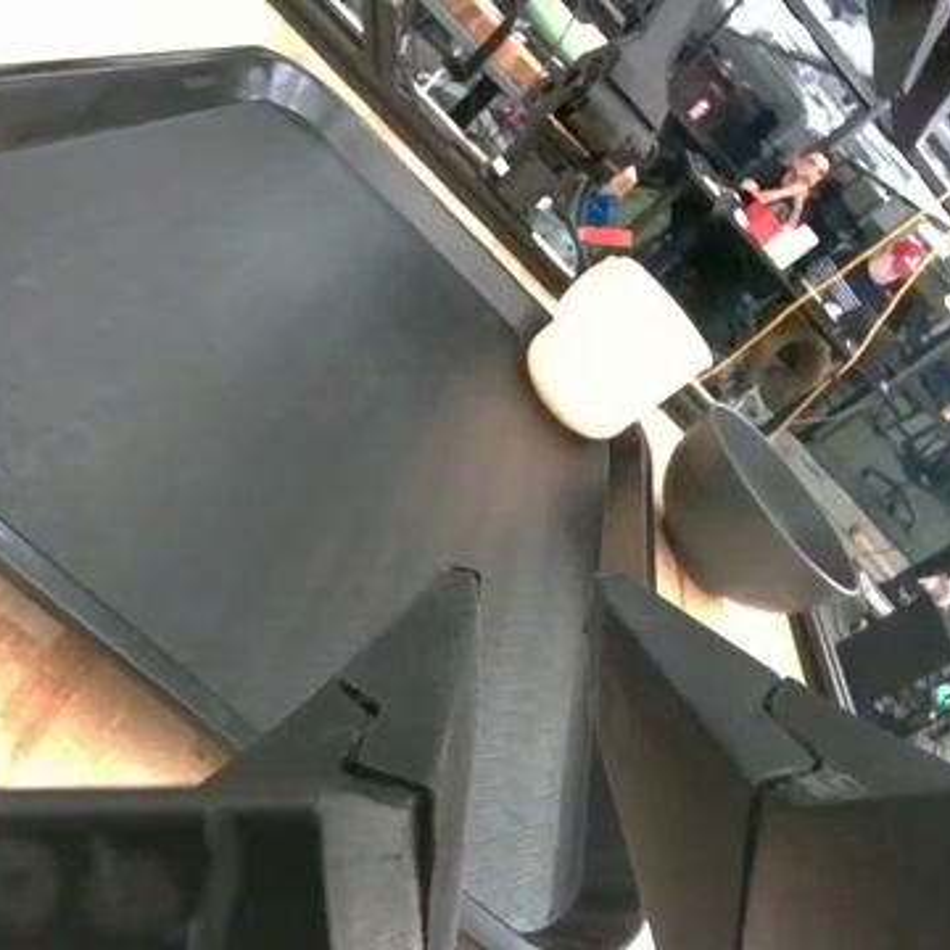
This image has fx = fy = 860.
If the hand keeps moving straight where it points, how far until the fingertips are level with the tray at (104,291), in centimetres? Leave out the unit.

21.1

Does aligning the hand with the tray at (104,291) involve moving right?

no

